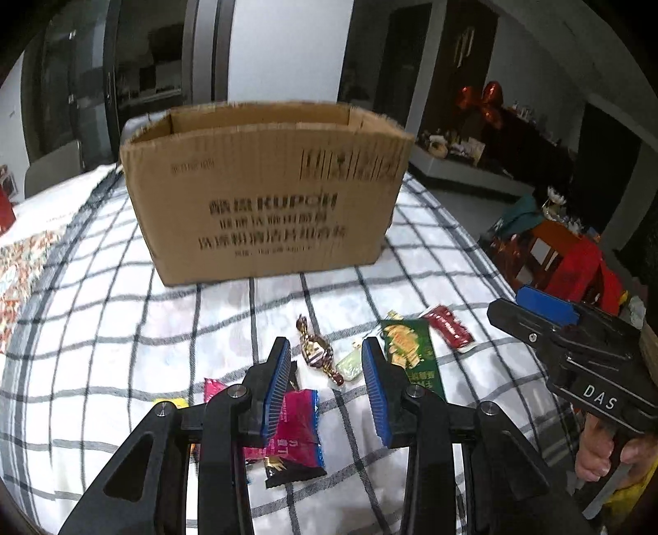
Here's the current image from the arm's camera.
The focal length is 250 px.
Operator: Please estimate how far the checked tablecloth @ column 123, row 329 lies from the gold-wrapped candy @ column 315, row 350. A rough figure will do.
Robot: About 19 centimeters
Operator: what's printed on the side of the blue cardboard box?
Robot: the cardboard box is actually brown, and it has chinese text and the word krupu printed on it.
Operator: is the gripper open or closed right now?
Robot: it's open
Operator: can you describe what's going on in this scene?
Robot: a gripper with black and blue jaws is reaching over a table covered with a white and grey checked cloth. a few small, colourful wrapped snacks lie in front of a cardboard box. behind the table there's a room with dark furniture, and someone's hand is visible at the right holding another black and blue device.
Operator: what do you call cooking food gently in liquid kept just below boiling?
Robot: simmering
